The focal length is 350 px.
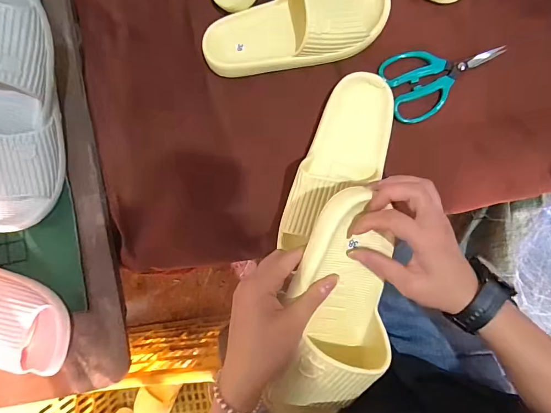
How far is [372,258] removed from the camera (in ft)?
1.052

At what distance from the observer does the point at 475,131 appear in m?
0.456

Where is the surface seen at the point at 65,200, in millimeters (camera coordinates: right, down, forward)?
(-294, -9, 508)

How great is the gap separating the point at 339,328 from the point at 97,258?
13.70 inches

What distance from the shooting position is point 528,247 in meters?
0.721

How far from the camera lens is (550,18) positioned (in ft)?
1.404

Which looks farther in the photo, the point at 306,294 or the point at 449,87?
the point at 449,87

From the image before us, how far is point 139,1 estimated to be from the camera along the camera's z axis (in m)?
0.512

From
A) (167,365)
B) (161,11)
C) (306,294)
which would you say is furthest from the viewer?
(167,365)

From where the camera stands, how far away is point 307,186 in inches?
16.24

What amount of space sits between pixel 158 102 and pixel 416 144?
0.353 metres

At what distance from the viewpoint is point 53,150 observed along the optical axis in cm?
47.7

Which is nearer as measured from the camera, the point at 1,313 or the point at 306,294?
the point at 306,294

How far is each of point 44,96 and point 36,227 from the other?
185 millimetres

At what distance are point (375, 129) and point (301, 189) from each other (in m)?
0.126

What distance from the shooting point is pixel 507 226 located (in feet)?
2.168

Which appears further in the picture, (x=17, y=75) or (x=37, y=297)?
(x=37, y=297)

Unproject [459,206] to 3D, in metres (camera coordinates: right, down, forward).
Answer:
(0.245, 0.000, 0.461)

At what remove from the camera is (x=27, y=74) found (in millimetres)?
417

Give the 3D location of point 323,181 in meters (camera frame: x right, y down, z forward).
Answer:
(0.056, -0.028, 0.404)

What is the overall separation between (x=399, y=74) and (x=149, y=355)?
2.370 feet

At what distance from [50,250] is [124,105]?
0.229 metres

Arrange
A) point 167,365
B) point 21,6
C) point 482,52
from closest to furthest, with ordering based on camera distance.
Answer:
point 21,6 → point 482,52 → point 167,365
